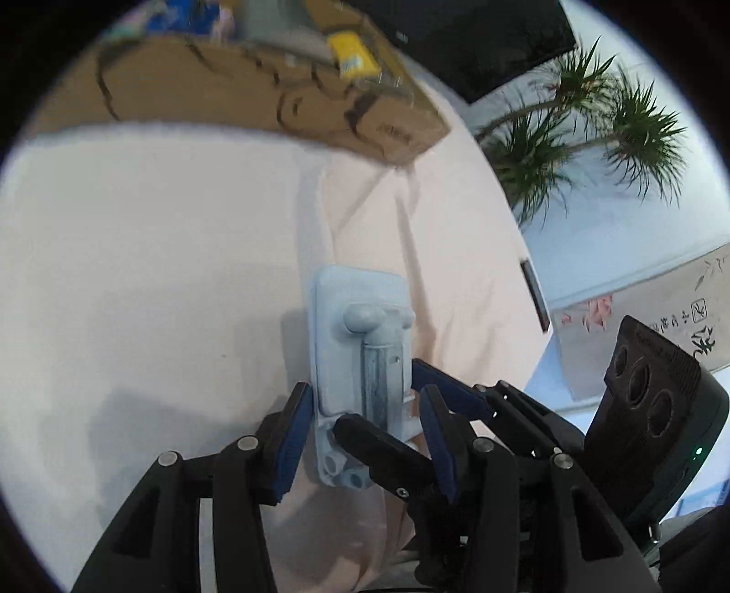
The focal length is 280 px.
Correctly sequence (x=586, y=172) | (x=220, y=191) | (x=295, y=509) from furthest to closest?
(x=586, y=172)
(x=220, y=191)
(x=295, y=509)

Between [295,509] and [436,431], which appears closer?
[436,431]

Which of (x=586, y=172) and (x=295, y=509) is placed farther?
(x=586, y=172)

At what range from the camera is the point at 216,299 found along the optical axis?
13.4 centimetres

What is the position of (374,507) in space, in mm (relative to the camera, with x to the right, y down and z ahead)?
(3, 130, 158)

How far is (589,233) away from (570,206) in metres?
0.197

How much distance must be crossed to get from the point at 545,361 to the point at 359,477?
1923 mm

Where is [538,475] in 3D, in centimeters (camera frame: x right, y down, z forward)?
(5.6, 5.3, 6.9)

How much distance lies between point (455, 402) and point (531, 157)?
1.278m

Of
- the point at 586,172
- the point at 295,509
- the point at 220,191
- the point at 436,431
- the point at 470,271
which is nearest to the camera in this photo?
the point at 436,431

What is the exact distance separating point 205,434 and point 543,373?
6.631ft

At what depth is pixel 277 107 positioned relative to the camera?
0.500 feet

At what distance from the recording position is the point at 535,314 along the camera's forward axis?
538 mm

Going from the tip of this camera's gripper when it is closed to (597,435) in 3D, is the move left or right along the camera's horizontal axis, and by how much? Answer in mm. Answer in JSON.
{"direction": "right", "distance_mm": 129}

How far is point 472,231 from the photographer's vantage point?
397 millimetres

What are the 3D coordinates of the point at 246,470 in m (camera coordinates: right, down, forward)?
(-0.035, 0.044, 0.065)

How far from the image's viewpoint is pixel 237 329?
0.138 metres

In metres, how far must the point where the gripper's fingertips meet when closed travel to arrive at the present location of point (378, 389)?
0.011

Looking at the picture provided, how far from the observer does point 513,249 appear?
545 mm

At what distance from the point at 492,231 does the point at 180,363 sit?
0.511m

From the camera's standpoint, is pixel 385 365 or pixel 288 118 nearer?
pixel 385 365

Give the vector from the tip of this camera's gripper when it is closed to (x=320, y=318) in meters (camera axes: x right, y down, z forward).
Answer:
(-0.023, -0.033, 0.003)

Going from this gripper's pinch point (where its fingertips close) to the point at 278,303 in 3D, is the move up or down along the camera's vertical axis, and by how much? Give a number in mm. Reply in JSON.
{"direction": "up", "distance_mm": 42}

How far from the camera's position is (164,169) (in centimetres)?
12.3

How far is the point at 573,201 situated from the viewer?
123.7 centimetres

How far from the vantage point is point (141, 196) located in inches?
4.38

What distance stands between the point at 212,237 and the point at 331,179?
117 millimetres
